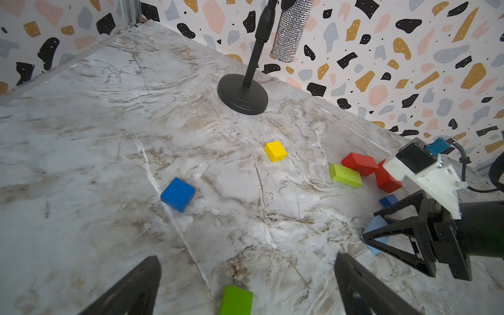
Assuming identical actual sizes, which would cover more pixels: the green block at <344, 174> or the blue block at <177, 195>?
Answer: the blue block
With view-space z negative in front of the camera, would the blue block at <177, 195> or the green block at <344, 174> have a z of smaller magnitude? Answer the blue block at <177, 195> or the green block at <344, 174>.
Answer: the blue block
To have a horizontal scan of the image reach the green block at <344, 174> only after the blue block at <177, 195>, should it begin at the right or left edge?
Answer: left
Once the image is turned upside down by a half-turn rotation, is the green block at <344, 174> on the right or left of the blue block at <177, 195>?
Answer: left
